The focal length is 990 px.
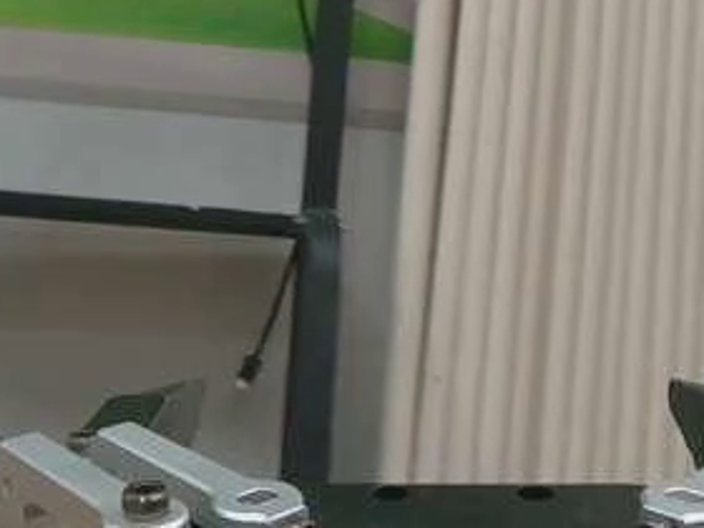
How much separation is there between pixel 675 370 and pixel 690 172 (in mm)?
221

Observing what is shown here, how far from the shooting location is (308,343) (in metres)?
0.970

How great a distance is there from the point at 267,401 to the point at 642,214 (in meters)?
0.497

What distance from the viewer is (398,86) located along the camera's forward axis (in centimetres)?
120.2

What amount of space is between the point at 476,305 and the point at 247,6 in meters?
0.456

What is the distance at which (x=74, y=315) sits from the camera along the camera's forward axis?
1.206m

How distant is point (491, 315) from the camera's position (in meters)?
1.080

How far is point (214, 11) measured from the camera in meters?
1.181

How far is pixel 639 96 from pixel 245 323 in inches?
21.18

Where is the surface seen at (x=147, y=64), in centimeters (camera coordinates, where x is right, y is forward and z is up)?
(-24.6, 118.2, 24.2)

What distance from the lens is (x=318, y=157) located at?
1093mm

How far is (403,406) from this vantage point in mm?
1096

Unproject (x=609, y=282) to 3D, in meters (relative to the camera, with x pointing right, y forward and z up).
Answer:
(0.285, 1.085, -0.020)

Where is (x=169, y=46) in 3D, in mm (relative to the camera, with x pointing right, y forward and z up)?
(-220, 1182, 263)

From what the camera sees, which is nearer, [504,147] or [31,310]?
[504,147]

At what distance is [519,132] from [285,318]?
36.2cm

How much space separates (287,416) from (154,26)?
20.02 inches

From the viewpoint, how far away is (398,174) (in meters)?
1.212

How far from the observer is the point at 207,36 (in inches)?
46.59

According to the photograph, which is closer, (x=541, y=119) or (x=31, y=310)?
(x=541, y=119)

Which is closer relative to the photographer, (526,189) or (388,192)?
(526,189)
